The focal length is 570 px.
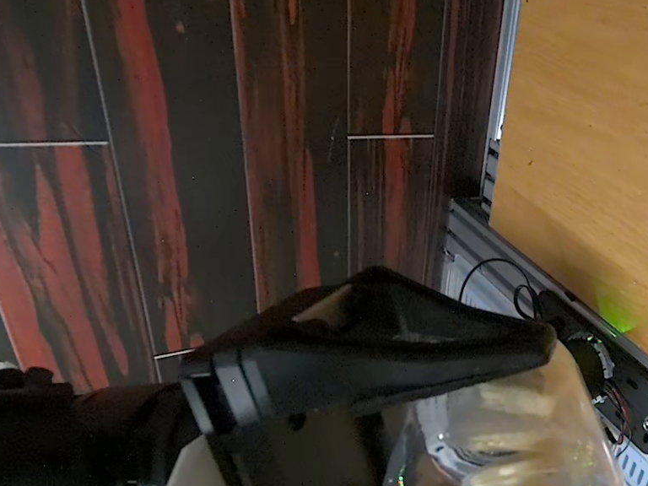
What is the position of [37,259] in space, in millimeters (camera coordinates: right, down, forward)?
(-248, 23, 645)

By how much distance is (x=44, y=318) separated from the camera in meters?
0.666

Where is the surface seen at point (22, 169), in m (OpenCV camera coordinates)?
(-0.241, -0.050, 0.613)

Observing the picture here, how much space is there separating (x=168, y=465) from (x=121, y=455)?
20mm

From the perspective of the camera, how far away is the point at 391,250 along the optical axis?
2.502 feet

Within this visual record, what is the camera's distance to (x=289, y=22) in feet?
2.053

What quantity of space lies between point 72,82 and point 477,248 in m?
0.422

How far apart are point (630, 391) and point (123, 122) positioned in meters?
0.520

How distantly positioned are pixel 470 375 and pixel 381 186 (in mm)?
583

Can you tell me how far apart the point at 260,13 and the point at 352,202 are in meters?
0.202

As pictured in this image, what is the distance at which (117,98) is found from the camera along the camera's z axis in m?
0.611

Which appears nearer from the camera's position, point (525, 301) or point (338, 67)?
point (525, 301)

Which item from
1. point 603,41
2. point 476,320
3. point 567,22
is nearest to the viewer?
point 476,320

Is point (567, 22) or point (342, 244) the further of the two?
point (342, 244)

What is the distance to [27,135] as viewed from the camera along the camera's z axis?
1.983ft

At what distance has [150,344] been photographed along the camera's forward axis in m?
0.709

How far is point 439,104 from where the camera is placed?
0.705 meters

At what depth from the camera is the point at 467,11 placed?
67.2 centimetres

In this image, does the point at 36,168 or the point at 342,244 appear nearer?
the point at 36,168

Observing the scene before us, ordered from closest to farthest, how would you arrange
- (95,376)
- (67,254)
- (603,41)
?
(603,41)
(67,254)
(95,376)

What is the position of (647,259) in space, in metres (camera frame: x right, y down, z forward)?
(0.283, 0.008, 0.452)

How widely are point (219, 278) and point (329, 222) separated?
135 millimetres

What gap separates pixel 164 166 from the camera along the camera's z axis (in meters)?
0.645
